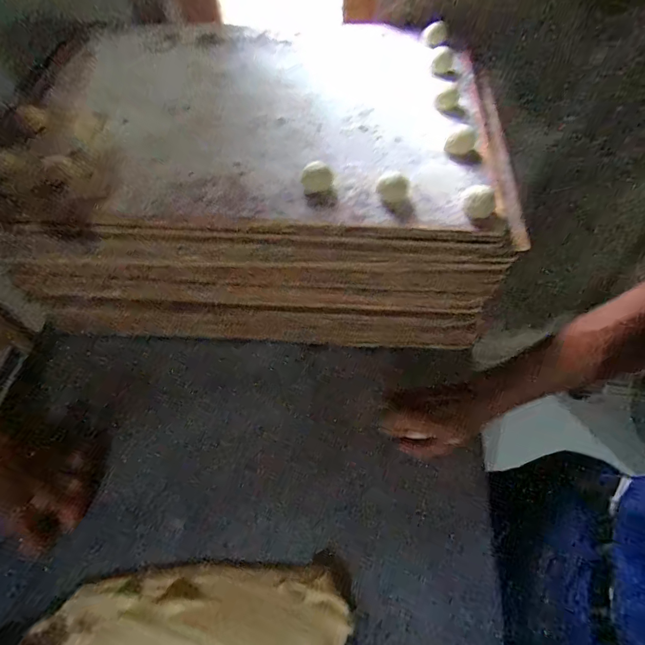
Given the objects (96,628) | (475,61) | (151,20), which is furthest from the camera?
(151,20)

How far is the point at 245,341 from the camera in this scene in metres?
0.550

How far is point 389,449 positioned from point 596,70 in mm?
463

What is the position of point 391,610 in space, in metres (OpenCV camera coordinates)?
(0.068, 0.286, 0.398)

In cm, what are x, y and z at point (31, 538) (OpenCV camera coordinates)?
(-30.7, 22.9, 42.3)

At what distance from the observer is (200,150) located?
1.563ft

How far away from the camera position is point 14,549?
0.415 meters

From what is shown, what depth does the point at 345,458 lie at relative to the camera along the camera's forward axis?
1.600 ft

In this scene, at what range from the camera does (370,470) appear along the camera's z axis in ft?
1.568

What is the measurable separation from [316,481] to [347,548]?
78mm

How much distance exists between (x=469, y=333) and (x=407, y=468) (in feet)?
0.635

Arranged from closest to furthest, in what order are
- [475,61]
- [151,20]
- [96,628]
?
[96,628], [475,61], [151,20]

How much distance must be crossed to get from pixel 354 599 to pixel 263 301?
0.340 metres

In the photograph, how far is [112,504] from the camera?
454mm

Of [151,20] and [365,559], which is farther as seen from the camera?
[151,20]

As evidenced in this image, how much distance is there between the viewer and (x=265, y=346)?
554mm

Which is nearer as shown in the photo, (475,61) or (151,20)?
(475,61)

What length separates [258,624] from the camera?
0.389 m

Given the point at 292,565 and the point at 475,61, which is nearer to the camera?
the point at 292,565

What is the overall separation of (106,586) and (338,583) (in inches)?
9.48

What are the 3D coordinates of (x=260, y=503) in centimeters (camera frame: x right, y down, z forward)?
(-7.2, 20.7, 45.9)

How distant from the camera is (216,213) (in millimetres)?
411

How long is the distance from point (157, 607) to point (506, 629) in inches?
13.45
